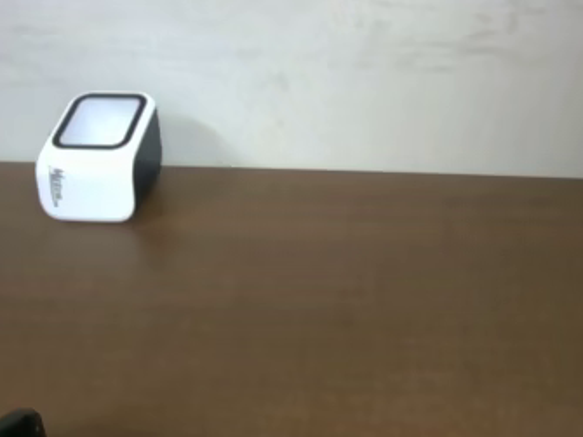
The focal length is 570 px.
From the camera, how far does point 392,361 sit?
1.172 feet

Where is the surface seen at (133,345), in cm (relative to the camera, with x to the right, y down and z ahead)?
(-10.4, 8.4, 37.8)

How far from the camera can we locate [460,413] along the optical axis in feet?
1.038

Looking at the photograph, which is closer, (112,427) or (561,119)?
(112,427)

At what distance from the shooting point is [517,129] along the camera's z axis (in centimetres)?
59.0

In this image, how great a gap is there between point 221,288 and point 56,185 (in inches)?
7.81

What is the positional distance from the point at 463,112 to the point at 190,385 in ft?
1.333

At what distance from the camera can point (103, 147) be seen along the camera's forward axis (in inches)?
20.59

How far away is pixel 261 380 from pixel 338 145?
0.338 m

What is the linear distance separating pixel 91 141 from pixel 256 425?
1.078ft

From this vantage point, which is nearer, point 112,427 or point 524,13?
point 112,427

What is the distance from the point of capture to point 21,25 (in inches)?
23.78

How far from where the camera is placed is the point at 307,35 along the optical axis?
57.4cm

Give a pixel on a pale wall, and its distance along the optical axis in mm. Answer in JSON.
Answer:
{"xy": [465, 26], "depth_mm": 551}

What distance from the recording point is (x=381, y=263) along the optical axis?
460 mm

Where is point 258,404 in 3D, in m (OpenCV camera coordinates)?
(-0.019, 0.109, 0.328)

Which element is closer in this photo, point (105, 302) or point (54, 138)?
point (105, 302)

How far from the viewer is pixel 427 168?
62.3cm
